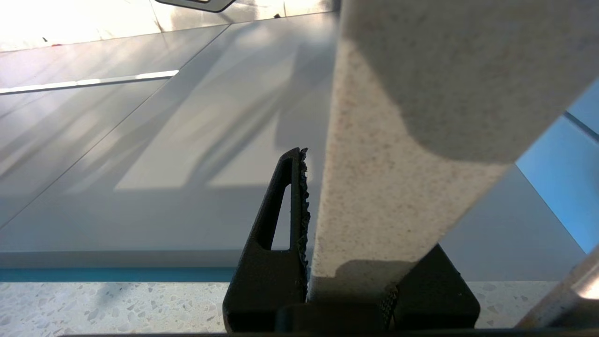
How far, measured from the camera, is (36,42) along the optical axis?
88.7cm

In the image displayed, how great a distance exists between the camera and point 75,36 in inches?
33.71

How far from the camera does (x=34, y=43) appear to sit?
0.888 m

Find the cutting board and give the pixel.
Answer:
(398, 141)

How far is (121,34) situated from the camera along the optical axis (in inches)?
33.07
